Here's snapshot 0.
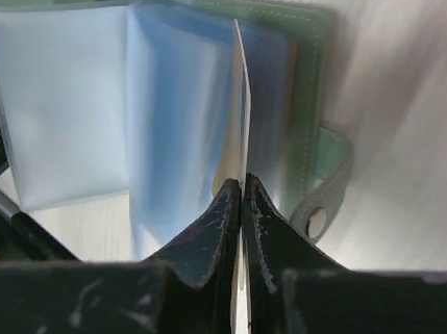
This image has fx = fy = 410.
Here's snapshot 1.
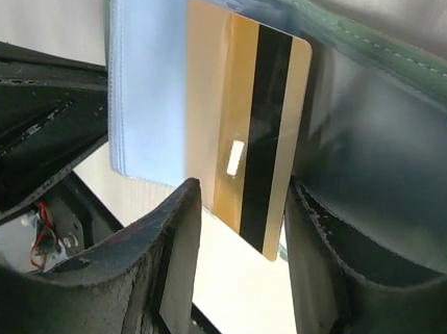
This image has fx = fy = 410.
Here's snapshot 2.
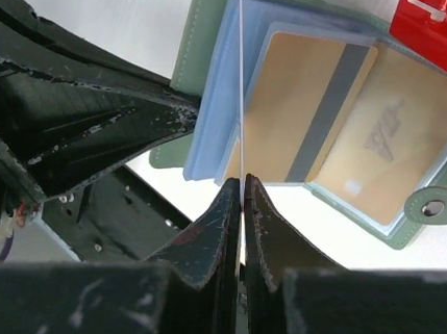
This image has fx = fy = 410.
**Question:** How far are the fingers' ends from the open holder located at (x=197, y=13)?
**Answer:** 73 mm.

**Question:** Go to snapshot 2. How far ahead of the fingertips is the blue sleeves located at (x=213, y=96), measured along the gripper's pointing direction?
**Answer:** 46 mm.

